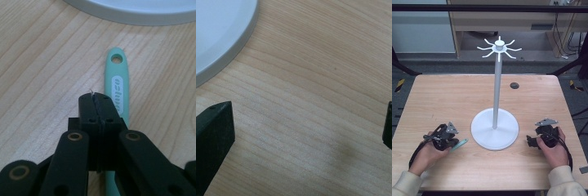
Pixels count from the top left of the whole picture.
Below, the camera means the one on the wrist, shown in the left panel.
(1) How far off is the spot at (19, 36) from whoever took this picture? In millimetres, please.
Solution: Around 124 millimetres.
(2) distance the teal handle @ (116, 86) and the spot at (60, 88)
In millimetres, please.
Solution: Around 37 millimetres.
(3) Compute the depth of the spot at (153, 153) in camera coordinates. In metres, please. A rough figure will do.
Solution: Around 0.06 metres.
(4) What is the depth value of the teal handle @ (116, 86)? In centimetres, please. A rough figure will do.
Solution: Around 11 centimetres.
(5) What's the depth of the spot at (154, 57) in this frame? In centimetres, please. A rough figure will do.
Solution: Around 12 centimetres.
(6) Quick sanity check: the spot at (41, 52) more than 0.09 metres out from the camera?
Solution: Yep.
